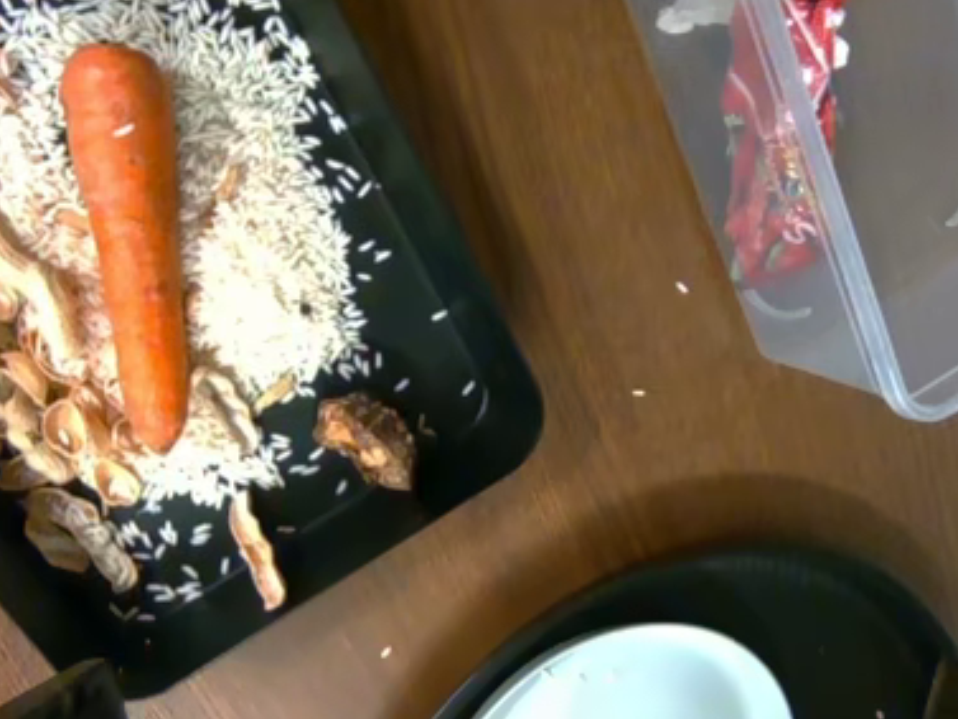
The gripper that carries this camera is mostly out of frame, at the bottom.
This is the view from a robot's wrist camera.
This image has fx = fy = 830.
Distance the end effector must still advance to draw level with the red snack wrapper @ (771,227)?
about 237mm
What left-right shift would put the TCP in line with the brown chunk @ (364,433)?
left: 62mm
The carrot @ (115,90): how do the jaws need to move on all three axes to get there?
left: 127mm, up: 50mm, forward: 196mm
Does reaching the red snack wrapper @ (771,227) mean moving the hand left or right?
right
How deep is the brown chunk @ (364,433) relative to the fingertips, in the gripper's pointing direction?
about 201mm
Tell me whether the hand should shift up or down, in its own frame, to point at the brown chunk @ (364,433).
down
